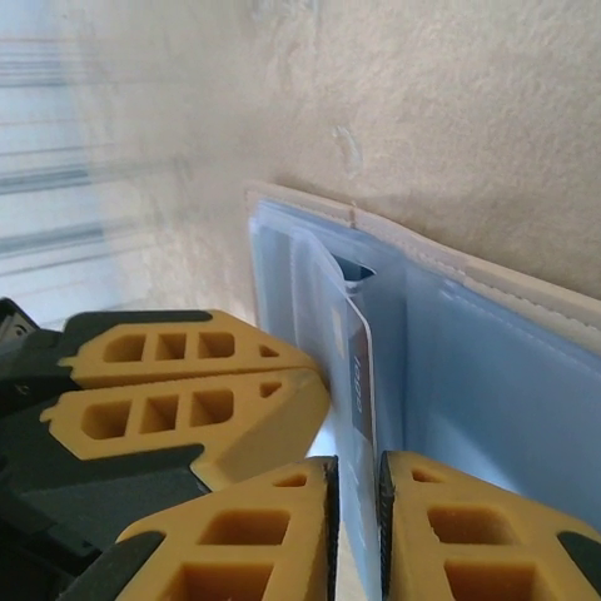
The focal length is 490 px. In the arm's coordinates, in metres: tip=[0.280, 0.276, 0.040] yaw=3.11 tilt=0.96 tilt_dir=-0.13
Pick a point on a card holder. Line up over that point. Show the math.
Card holder: at (481, 391)
Where the gripper would land: (466, 423)
Gap right in the picture ≈ 0.004 m
Gap up in the picture ≈ 0.010 m
Picture right, in the arm's axes = (cos(yaw), sin(yaw)) = (cos(3.11), sin(3.11)) = (-1.000, 0.032)
Picture up, in the arm's axes = (-sin(yaw), cos(yaw)) = (-0.032, -1.000)
Move = gap right × picture right + gap up × picture up = 0.004 × (-1.000, 0.032) + 0.010 × (-0.032, -1.000) = (-0.004, -0.010) m
Goal = tip + move = (0.280, 0.276) + (-0.004, -0.010) = (0.276, 0.266) m
Distance to move = √((-0.004)² + (-0.010)²) = 0.011 m
Lined up already (within 0.02 m)? 0.011 < 0.02, so yes
